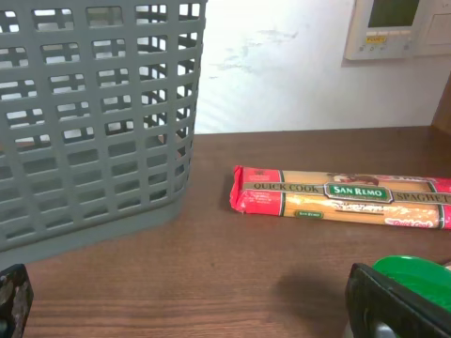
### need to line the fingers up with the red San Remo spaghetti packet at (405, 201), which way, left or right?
right

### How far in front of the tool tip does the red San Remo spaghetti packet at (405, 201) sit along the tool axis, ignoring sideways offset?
0.245 metres

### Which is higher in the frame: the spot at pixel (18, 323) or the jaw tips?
the jaw tips

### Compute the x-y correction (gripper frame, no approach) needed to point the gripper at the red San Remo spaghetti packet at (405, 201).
0.257 metres to the right, 0.116 metres down

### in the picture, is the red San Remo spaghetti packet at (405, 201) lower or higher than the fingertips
higher

